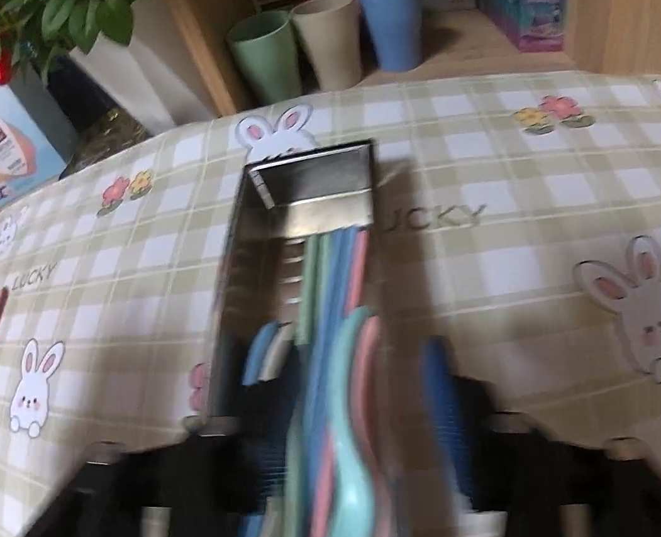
Prompt: I want the one farther from the camera, the spot at pixel 412,524 or the spot at pixel 281,221.
Response: The spot at pixel 281,221

Prompt: what depth is the spot at pixel 334,29 at
I need it in m.
Response: 0.357 meters

Prompt: distance from camera to the spot at pixel 602,102 (m)?
Response: 0.282 meters

Prompt: With the spot at pixel 92,357 as zero, what's the depth of the spot at pixel 137,174 (m)?
Response: 0.124 meters

Prompt: I want to know how far the spot at pixel 134,442 is from the camera. I need it in m.
Response: 0.211 meters

Prompt: Kindly provide the distance between the spot at pixel 137,174 and the spot at pixel 134,442. I need it in m.
Response: 0.288 meters

